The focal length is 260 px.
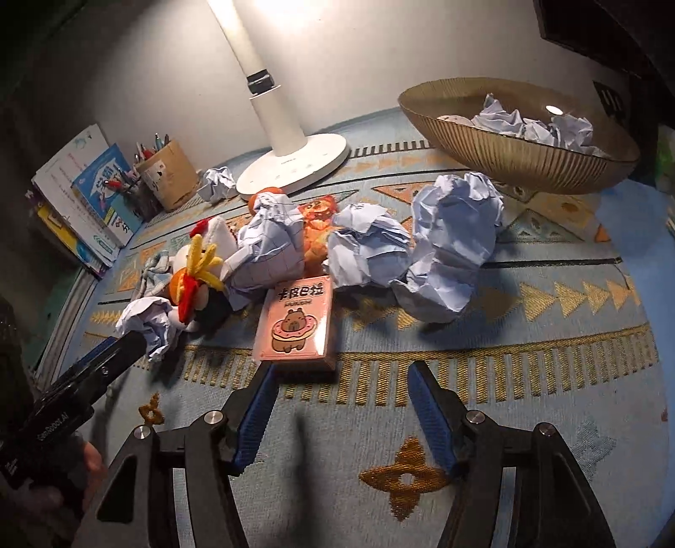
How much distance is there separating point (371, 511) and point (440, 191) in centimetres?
15.6

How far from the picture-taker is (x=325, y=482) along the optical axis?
0.108m

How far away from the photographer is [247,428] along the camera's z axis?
0.239ft

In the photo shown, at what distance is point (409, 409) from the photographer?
0.120m

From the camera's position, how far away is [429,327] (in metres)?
0.142

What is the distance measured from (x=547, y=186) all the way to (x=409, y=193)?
0.124 meters

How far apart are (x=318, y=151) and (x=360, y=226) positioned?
0.224m

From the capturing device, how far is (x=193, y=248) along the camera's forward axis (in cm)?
13.8

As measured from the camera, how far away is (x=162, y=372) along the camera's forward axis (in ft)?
0.597

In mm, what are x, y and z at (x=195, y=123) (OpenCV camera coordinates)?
(-267, -322, 340)

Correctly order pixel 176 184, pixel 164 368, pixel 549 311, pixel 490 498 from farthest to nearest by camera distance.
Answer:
pixel 176 184
pixel 164 368
pixel 549 311
pixel 490 498

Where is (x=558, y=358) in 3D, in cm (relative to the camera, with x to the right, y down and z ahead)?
(12.1, 3.3, 10.4)

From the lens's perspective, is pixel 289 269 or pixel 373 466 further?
pixel 289 269

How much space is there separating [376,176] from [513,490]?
281 mm

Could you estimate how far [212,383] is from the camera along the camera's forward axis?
0.530ft

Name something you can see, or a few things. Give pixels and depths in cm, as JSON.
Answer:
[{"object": "gold bowl", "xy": [518, 156], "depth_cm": 12.1}, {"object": "pink box", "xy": [295, 324], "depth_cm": 14.4}]

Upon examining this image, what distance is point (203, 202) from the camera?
1.188 feet

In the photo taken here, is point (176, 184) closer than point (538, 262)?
No
